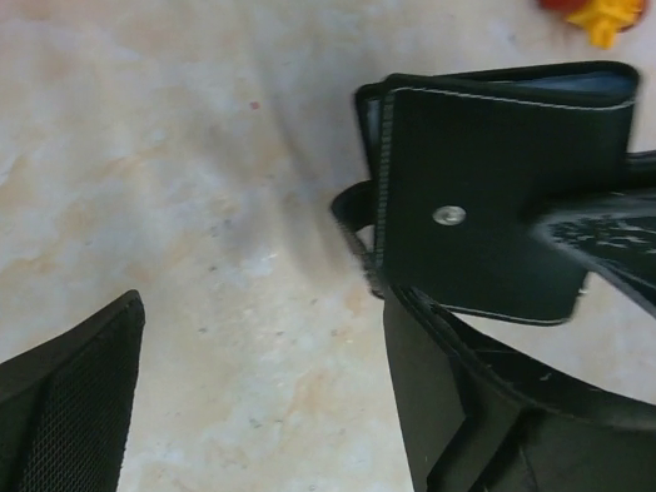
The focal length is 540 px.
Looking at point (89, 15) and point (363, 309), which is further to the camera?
point (363, 309)

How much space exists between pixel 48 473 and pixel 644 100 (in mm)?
404

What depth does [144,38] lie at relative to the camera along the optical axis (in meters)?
0.200

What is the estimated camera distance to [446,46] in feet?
0.916

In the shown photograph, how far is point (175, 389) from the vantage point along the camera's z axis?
21.7 cm

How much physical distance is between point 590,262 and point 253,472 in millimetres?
161

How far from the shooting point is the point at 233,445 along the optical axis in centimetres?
23.3

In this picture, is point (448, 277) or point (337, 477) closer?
point (448, 277)

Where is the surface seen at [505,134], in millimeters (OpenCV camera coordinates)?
(50, -32, 158)

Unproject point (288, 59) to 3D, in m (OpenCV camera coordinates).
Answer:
(-0.018, -0.081, 0.233)

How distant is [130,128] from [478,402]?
16.4cm

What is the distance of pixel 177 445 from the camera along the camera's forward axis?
21.9 centimetres

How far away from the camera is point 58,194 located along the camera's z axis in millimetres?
188

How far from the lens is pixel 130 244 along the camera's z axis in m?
0.203

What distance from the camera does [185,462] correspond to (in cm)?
22.2

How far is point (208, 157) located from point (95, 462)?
14.0cm

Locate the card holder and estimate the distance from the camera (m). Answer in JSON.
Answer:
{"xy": [497, 205], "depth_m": 0.178}

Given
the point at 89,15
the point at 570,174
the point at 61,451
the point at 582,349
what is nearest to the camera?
the point at 61,451
